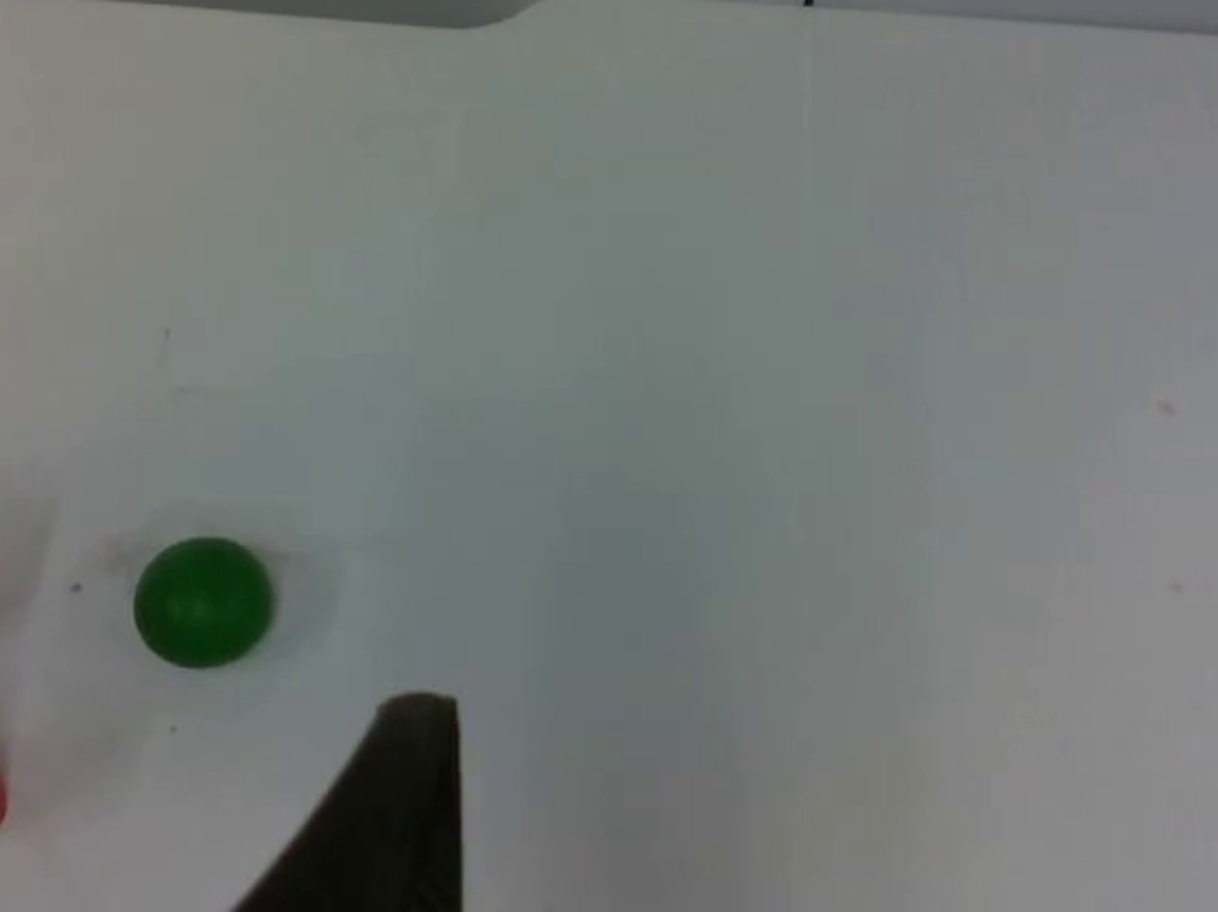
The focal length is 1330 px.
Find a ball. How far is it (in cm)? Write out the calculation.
Position in the image: (204, 601)
Endpoints: (134, 603), (276, 603)
Size in pixels = 276 - 134 = 142 px
Physical size ≈ 4.6 cm
Distance = focal length * physical size / size in pixels = 1330 * 4.6 / 142 = 43.1 cm
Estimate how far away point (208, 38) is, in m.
0.61
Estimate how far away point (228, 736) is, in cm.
44.5
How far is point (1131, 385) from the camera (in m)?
0.52
